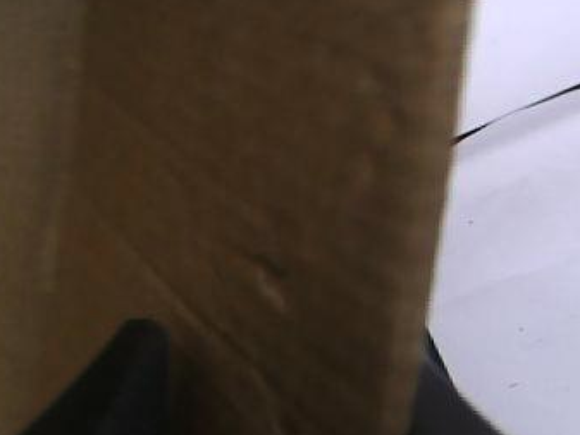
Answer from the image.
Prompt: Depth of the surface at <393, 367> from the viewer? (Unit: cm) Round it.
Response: 10cm

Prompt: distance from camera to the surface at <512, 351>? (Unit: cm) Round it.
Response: 30cm

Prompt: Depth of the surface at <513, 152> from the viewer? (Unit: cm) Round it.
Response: 29cm

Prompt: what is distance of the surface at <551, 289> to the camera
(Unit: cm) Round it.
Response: 30cm

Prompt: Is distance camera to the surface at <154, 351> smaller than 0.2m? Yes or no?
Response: yes

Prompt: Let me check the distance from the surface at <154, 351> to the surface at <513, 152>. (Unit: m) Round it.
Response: 0.21m

